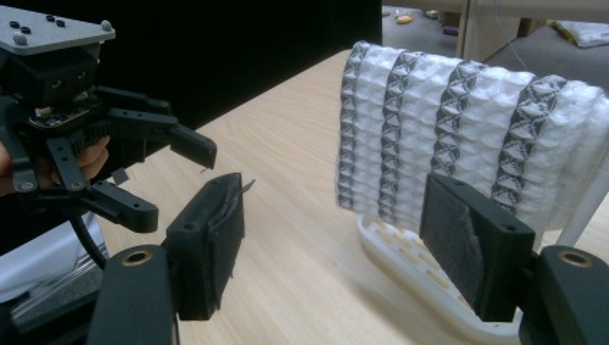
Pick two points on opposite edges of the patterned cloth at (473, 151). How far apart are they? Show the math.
Physical span ≈ 13.8 cm
Endpoints: (341, 128), (594, 172)
Span in pixels = √((594 − 341)² + (172 − 128)²) = 257 px
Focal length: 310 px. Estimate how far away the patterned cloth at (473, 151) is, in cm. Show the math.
Distance = focal length × physical span / span in pixels = 310 × 13.8 / 257 = 16.6 cm
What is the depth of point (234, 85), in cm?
123.1
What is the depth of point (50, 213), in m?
1.272
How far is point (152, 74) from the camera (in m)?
0.998
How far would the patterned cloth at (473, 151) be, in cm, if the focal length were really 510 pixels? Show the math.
Distance = focal length × physical span / span in pixels = 510 × 13.8 / 257 = 27.4 cm
